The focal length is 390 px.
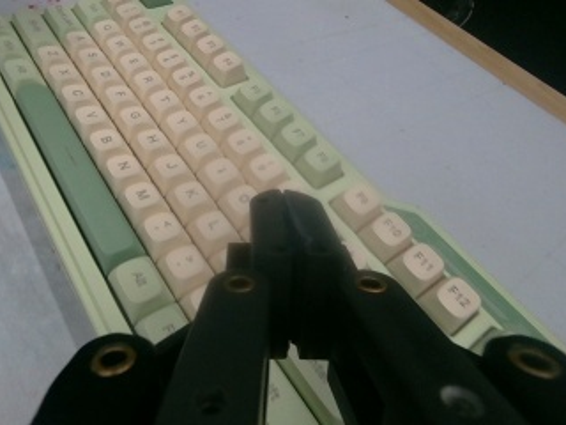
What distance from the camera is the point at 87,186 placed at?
0.16 metres

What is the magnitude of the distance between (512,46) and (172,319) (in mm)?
1856

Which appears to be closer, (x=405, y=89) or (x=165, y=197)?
(x=165, y=197)

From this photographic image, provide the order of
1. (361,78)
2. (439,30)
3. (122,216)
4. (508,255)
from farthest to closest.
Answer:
(439,30) > (361,78) > (508,255) > (122,216)

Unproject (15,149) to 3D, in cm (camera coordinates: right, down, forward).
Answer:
(-12.8, -3.0, 17.2)

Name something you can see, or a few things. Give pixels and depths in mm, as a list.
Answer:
- keyboard (142, 140): 180 mm

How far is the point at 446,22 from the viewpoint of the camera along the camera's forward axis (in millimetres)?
456

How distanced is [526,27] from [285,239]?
1.85 meters

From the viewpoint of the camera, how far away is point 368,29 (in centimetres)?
37.4

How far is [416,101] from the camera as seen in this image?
12.41 inches

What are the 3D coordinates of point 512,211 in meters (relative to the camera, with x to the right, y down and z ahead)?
(0.147, -0.001, 0.261)

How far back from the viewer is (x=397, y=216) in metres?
0.18

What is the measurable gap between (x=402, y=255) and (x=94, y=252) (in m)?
0.13

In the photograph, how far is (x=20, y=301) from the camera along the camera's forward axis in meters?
0.15

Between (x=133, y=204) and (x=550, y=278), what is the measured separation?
0.767 ft

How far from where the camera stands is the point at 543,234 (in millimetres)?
255

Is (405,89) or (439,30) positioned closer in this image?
(405,89)

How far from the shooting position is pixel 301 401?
0.13 metres
